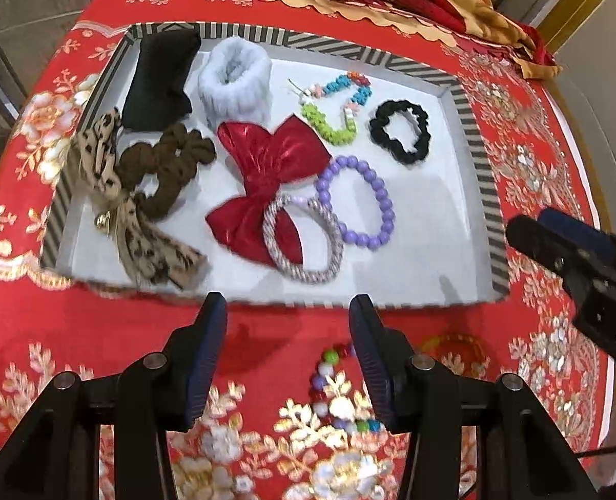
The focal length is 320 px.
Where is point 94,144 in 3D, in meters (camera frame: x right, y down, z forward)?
(-0.143, -0.069, 0.168)

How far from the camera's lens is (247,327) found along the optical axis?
198 millimetres

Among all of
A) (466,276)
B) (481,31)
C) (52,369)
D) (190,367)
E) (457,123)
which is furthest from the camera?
(481,31)

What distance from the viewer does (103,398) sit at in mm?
67

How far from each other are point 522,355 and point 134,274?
13.36 inches

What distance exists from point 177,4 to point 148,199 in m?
0.268

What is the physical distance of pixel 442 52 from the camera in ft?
1.119

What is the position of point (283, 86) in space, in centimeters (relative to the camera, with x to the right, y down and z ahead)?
(-2.0, -14.3, 25.1)

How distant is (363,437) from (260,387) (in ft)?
0.276

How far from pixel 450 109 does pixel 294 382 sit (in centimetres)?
29.3

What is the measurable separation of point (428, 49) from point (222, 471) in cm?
49.1

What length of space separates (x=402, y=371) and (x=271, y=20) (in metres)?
0.354

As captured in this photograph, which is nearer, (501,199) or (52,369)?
(52,369)

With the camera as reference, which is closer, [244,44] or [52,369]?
[52,369]

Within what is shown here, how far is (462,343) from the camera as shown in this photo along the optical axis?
0.234 m

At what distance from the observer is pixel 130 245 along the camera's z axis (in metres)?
0.175

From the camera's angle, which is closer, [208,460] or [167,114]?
[208,460]

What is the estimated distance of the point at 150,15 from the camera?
249 millimetres

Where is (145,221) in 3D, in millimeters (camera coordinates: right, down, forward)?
(-101, -16, 178)

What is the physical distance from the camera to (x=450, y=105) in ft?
0.927

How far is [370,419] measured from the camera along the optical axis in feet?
0.649

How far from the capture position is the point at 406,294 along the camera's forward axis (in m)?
0.228

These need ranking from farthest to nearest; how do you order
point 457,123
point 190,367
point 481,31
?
point 481,31
point 457,123
point 190,367
